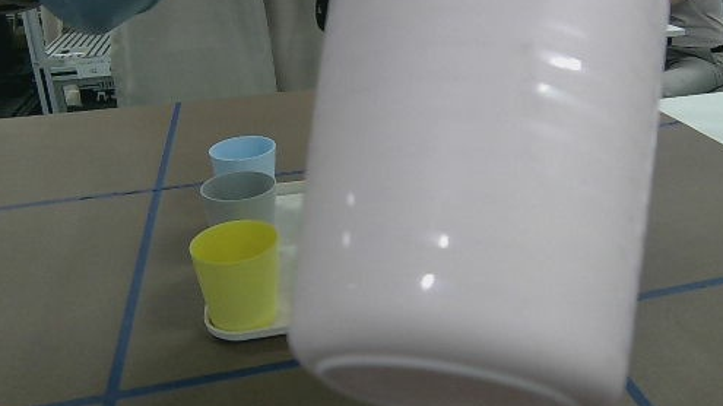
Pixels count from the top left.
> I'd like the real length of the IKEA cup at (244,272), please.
96 mm
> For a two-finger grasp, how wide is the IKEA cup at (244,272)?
67 mm
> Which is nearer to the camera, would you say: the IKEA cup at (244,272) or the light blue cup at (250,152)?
the IKEA cup
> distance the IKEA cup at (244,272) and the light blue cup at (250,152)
277 mm
